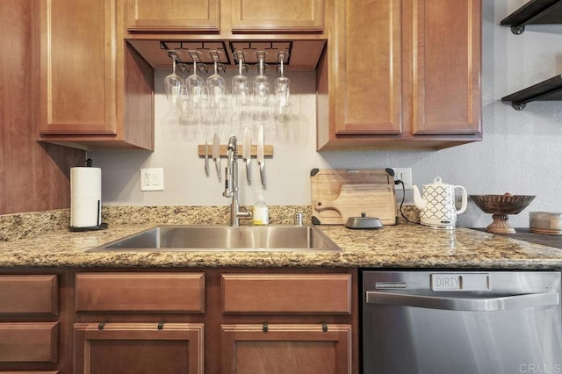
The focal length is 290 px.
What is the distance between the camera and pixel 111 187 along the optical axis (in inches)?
63.3

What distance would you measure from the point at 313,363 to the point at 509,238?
960 mm

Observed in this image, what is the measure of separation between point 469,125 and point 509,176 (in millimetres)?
611

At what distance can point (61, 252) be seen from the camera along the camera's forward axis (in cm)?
94

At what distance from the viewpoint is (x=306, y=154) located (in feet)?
5.32

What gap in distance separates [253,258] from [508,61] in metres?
1.77

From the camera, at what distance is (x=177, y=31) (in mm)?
1258

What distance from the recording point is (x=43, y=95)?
1253mm

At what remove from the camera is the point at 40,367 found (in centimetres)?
93

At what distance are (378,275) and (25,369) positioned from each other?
116 centimetres

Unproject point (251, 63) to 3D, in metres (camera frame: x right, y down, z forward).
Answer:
(-0.16, -0.66, 1.55)

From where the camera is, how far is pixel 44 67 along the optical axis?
1.25m

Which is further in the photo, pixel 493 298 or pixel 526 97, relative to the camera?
pixel 526 97

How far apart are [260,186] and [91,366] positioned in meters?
1.03

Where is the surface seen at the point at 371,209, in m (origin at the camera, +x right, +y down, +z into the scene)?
(0.48, 0.12, 1.56)

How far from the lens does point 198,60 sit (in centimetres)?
147

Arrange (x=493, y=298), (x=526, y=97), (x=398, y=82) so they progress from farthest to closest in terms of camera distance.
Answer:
1. (x=526, y=97)
2. (x=398, y=82)
3. (x=493, y=298)

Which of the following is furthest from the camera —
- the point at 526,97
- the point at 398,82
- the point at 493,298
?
the point at 526,97

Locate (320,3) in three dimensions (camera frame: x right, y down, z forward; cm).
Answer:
(17, -80, 125)

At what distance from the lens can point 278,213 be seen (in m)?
1.61

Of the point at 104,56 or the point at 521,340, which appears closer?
the point at 521,340

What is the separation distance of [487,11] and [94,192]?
2.28m

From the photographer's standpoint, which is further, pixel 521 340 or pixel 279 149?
pixel 279 149
